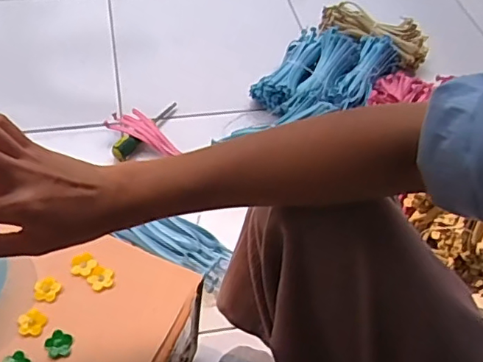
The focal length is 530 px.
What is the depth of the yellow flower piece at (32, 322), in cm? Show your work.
Edge pixels: (17, 322), (47, 322)
Physical span: about 2.7 cm
Span in pixels = 47 - 17 = 30 px
Distance = focal length * physical span / span in pixels = 530 * 2.7 / 30 = 47.7 cm
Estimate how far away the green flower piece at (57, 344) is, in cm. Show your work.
Edge pixels: (58, 329), (58, 359)
Physical span: about 2.6 cm
Span in pixels = 359 - 329 = 30 px
Distance = focal length * physical span / span in pixels = 530 * 2.6 / 30 = 45.9 cm
